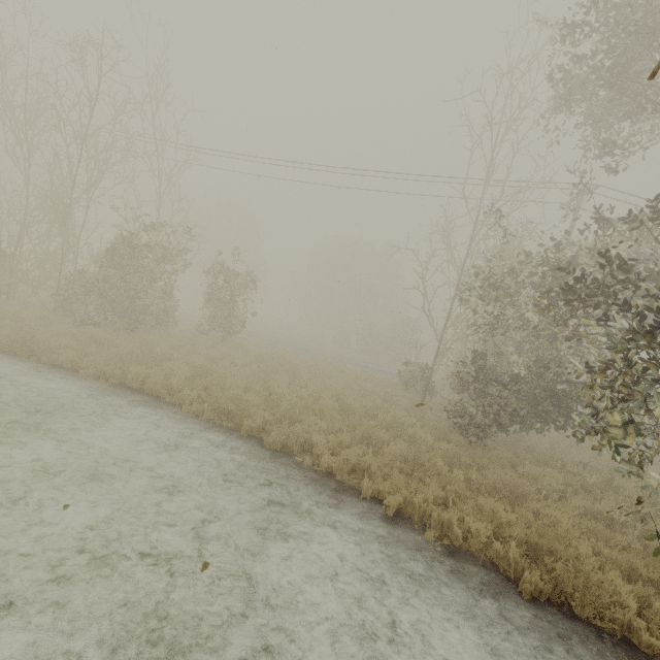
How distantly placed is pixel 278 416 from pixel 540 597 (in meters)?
6.46

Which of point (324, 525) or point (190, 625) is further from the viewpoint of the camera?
point (324, 525)

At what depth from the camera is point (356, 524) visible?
5766mm

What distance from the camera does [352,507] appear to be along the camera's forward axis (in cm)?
619

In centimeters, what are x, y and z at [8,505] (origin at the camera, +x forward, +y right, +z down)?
(463, -451, 247)

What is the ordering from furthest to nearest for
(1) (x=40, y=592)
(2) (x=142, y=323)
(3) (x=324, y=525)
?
(2) (x=142, y=323) → (3) (x=324, y=525) → (1) (x=40, y=592)

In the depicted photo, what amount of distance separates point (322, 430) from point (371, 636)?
518cm

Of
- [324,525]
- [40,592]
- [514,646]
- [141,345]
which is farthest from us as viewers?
[141,345]

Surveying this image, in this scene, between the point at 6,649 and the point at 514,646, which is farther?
the point at 514,646

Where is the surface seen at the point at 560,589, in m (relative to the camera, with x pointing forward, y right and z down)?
(4.90, 3.42, 3.85)

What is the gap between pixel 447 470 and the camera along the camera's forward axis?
816cm

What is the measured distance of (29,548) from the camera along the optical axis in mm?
4090

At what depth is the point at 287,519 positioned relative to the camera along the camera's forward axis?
18.2ft

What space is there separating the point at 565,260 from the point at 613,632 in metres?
7.43

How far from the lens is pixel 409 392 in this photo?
722 inches

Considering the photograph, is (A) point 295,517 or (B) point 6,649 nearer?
(B) point 6,649

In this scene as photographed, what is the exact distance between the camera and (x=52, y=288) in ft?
49.0

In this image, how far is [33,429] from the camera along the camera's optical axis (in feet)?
21.2

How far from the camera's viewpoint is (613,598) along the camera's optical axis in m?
4.46

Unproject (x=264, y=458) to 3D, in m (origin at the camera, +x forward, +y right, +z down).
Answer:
(7.27, -1.44, 2.83)
